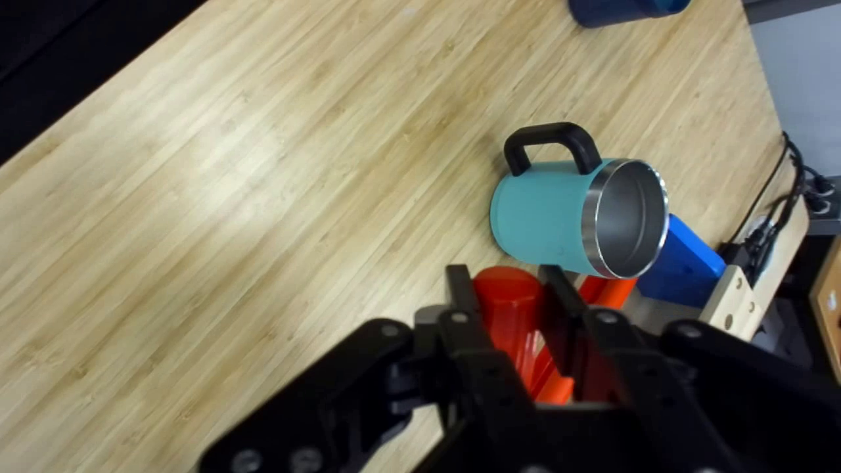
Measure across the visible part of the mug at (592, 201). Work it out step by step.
True span: about 13.9 cm
Endpoints: (499, 183), (667, 216)
Span in pixels = sqrt((667 - 499)^2 + (216 - 183)^2) = 171 px
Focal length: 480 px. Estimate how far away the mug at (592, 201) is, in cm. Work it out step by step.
Distance from the camera = focal length * true span / span in pixels = 480 * 13.9 / 171 = 39.0 cm
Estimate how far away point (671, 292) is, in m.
0.52
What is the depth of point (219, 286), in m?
0.32
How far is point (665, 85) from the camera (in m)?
0.55
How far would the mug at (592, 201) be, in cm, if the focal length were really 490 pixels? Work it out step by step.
Distance from the camera = focal length * true span / span in pixels = 490 * 13.9 / 171 = 39.8 cm
